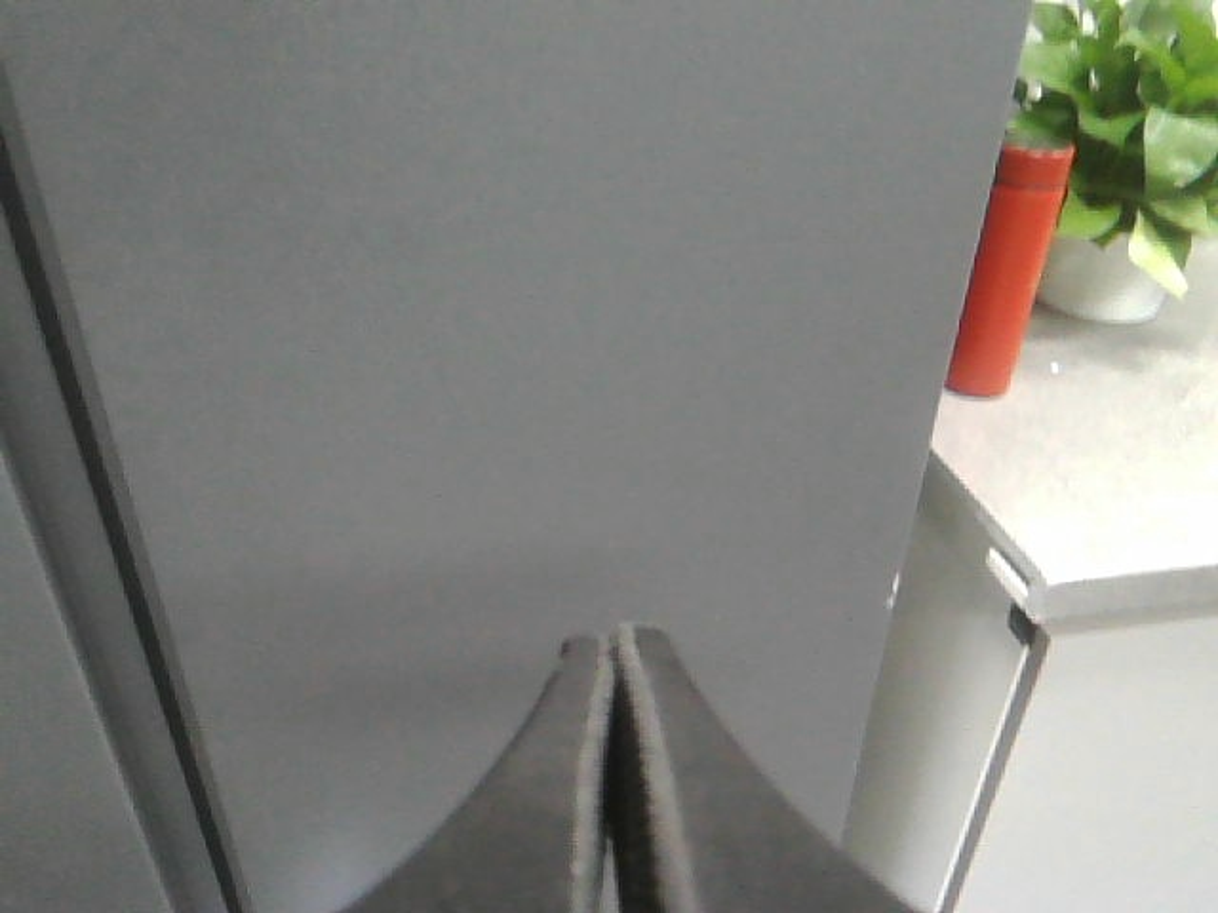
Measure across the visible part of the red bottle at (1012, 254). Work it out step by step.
True size: about 22.5 cm
Edges: (977, 396), (1039, 148)
Apparent size = sqrt((1039 - 977)^2 + (396 - 148)^2) = 256 px
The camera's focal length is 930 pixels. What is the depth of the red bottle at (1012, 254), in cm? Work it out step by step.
Depth = focal length * true size / apparent size = 930 * 22.5 / 256 = 81.7 cm
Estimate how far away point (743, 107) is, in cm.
43.7
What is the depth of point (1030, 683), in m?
0.73
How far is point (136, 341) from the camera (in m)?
0.45
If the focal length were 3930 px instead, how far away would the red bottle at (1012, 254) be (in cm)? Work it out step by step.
Depth = focal length * true size / apparent size = 3930 * 22.5 / 256 = 345.4 cm
